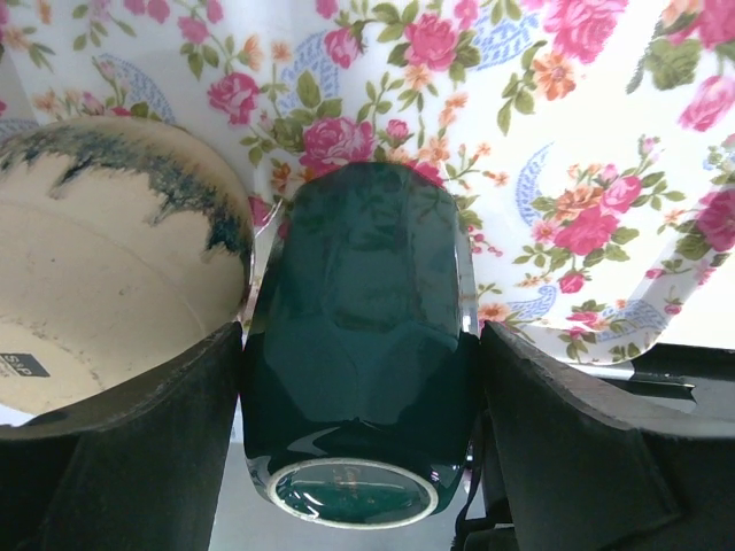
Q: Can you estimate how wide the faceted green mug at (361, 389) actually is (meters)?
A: roughly 0.069 meters
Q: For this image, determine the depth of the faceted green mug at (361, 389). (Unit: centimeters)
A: Roughly 11.2 centimeters.
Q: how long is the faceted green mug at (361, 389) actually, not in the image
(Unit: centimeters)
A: close to 12.4 centimeters
